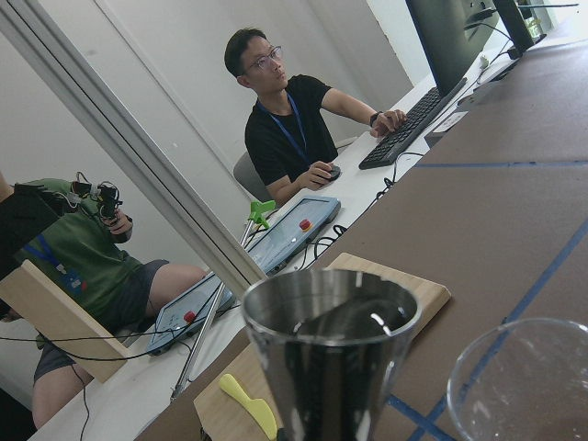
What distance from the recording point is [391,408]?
0.434 meters

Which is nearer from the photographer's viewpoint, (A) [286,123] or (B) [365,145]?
(B) [365,145]

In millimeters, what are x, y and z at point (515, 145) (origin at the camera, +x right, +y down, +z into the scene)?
(357, -125, 688)

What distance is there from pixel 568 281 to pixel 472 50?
817mm

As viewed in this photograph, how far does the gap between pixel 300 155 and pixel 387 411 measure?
4.687ft

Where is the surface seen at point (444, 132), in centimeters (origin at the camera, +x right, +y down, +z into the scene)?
(34.9, -21.0, 99.5)

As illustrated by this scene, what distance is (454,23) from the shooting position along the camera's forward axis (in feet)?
3.229

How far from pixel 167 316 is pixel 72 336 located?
258mm

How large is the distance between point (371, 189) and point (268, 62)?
74.4 cm

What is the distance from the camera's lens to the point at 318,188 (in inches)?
56.12

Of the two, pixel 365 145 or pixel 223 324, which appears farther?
pixel 365 145

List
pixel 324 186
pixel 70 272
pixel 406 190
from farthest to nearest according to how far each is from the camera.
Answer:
pixel 70 272
pixel 324 186
pixel 406 190

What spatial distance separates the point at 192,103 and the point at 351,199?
5.521 ft

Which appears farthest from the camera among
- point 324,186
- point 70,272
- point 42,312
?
point 70,272

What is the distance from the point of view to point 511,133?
0.727 m

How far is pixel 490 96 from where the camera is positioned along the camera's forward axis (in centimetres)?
90.3

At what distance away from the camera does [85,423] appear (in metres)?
1.086

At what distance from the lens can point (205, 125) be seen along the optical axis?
101.90 inches

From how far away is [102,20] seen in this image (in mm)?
2303

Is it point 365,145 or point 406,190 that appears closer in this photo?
point 406,190

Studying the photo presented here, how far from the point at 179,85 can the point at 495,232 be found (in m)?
2.315

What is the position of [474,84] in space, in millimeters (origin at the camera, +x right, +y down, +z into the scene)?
(547, -423, 1298)

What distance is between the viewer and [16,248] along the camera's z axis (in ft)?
3.630
